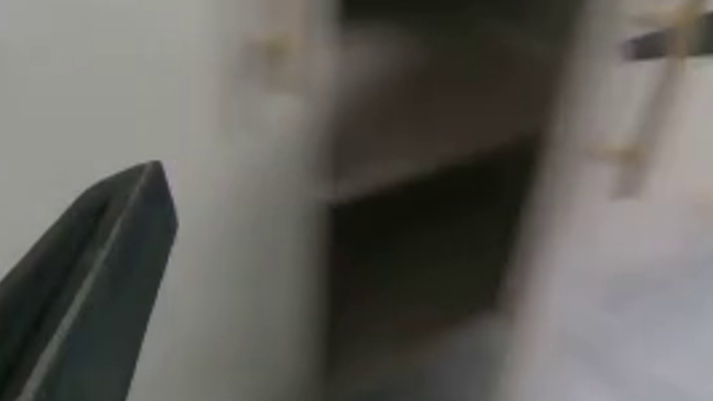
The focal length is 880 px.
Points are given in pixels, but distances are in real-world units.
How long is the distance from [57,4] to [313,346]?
0.444 metres

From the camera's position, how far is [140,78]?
54.0 centimetres

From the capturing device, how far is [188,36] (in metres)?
0.538

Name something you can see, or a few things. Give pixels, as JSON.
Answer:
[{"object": "half-open white cabinet door", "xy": [583, 135]}]

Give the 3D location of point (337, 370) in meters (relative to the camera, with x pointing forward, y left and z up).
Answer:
(0.910, 0.017, -0.178)

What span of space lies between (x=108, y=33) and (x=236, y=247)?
0.223 meters

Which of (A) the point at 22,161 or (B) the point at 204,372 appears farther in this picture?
(B) the point at 204,372

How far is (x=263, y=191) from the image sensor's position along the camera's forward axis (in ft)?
2.164

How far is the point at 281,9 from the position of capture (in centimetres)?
56.2

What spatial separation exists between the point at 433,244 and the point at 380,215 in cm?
7.3

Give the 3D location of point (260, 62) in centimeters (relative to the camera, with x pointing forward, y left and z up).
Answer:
(58.1, 6.1, 9.0)

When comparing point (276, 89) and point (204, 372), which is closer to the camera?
point (276, 89)

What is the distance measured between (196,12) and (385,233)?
0.542 metres

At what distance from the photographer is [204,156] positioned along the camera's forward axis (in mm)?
607

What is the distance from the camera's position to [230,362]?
78.0cm

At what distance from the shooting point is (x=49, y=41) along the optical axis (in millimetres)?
494

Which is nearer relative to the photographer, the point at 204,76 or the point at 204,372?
the point at 204,76

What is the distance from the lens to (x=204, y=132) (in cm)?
59.3
